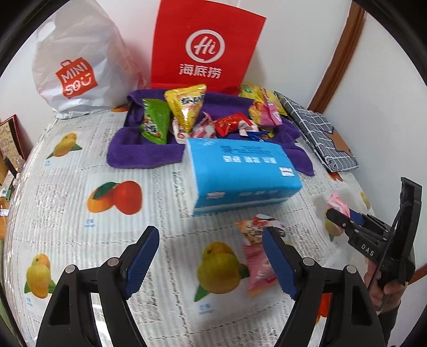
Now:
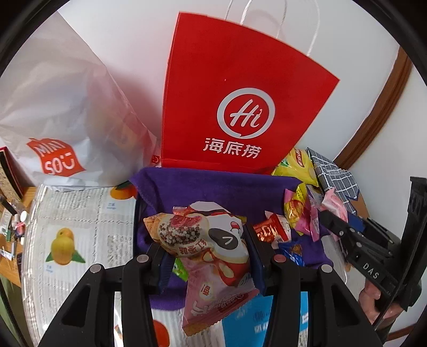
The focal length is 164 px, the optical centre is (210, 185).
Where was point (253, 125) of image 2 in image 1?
[211, 52]
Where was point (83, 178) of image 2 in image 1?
[93, 96]
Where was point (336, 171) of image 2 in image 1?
[306, 111]
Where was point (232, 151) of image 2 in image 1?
[200, 73]
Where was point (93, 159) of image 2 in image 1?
[105, 75]
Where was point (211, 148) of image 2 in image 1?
[185, 72]
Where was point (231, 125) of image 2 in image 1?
[196, 53]
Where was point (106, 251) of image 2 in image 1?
[102, 137]
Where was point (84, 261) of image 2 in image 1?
[81, 148]
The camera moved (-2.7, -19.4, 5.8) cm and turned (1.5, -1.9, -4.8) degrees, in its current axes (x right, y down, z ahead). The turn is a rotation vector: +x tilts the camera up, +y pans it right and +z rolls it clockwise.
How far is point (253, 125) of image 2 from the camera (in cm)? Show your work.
Match in image 1: (211, 52)
Lens distortion: too large to triangulate
Depth: about 22.0 cm
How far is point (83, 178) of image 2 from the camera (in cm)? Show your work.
Match in image 1: (93, 96)
Lens distortion: too large to triangulate
Depth: about 19.7 cm
